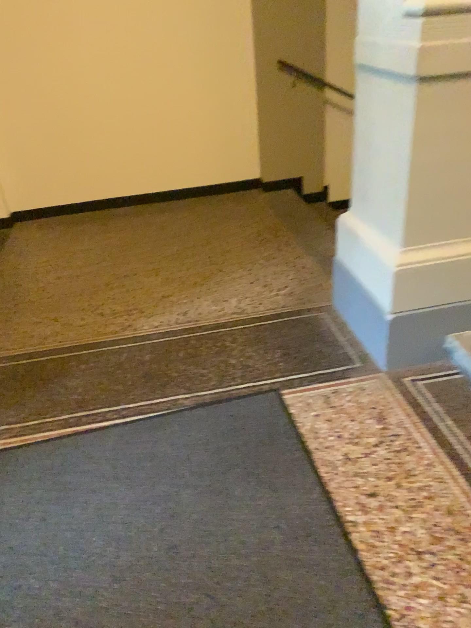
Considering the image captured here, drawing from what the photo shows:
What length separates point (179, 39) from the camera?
4.01m

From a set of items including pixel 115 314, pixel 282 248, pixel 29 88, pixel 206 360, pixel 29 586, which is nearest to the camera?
pixel 29 586

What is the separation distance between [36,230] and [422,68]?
331cm

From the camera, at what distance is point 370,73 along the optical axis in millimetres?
2164

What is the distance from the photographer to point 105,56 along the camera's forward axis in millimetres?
3975

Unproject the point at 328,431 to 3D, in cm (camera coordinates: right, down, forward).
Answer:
(36, 47, 199)

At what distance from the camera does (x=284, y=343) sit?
2.54m

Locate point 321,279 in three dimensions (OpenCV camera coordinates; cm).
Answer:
(51, -16, 308)

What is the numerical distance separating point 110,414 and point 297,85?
10.4ft

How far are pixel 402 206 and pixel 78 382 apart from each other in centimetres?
160

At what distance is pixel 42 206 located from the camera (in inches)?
175

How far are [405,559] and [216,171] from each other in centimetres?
367

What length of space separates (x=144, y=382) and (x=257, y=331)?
25.2 inches

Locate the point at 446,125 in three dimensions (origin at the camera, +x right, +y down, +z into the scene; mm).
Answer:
(747, -641, 1839)

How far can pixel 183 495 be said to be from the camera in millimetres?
1783

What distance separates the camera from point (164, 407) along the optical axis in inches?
86.7

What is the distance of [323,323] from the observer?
104 inches

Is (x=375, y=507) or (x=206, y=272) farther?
(x=206, y=272)

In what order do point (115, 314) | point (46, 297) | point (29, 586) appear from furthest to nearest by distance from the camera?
point (46, 297) > point (115, 314) > point (29, 586)

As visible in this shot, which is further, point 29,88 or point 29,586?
point 29,88

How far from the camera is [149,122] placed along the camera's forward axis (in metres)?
4.26

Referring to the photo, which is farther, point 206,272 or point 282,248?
point 282,248

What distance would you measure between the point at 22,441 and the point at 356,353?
148 cm
